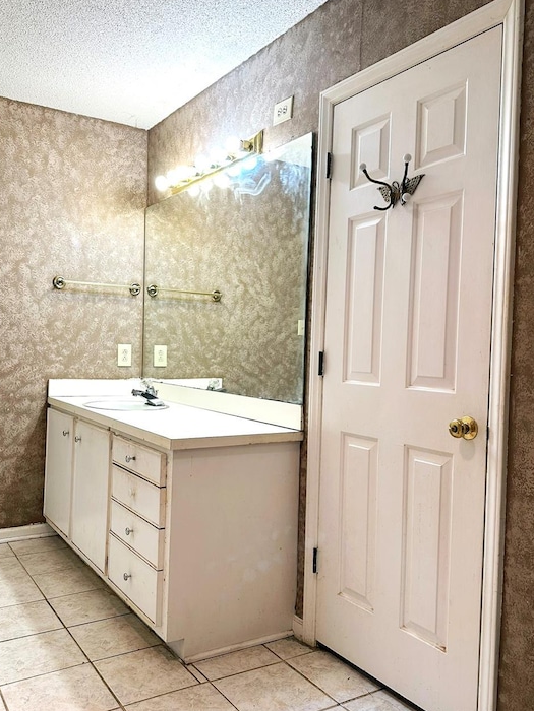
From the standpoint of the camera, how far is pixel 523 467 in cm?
157

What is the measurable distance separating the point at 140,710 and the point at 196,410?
1358 mm

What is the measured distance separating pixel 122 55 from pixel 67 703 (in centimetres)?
247

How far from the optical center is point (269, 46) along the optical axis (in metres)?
2.56

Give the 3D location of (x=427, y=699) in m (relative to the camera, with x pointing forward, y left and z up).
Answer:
(1.79, -0.46, -0.98)

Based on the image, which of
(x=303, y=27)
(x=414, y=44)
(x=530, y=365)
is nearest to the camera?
(x=530, y=365)

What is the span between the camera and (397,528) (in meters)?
1.91

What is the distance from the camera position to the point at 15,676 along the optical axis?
1.94 m

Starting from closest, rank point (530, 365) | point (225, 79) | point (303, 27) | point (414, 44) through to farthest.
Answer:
point (530, 365) → point (414, 44) → point (303, 27) → point (225, 79)

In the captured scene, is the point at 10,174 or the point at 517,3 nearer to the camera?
the point at 517,3

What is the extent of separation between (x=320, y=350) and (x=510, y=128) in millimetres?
934

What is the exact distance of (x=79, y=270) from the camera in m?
3.41

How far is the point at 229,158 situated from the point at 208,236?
38 centimetres

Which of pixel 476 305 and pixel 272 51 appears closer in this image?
pixel 476 305

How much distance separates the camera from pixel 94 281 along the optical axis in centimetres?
344

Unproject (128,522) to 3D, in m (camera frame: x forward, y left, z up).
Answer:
(2.27, 0.51, -0.61)

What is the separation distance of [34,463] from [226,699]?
1.88 meters

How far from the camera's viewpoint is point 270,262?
2525mm

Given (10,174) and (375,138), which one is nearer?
(375,138)

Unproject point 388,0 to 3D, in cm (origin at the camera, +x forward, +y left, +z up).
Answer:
(200, -38, 111)

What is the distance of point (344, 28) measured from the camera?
7.13ft

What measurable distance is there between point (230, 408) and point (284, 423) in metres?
0.40

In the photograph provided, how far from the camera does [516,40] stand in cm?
159
